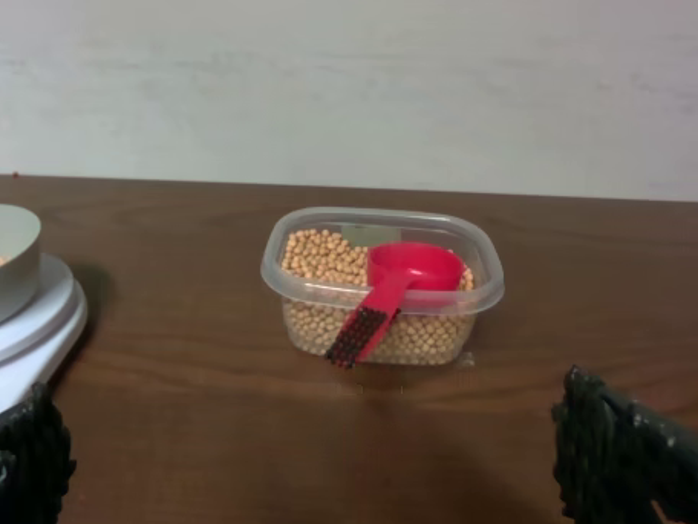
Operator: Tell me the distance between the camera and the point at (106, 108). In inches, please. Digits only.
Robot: 22.1
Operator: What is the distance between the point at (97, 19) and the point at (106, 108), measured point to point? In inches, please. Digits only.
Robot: 3.8
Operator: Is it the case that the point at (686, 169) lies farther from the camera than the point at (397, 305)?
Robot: yes
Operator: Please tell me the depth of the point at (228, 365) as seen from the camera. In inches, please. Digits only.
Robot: 13.4
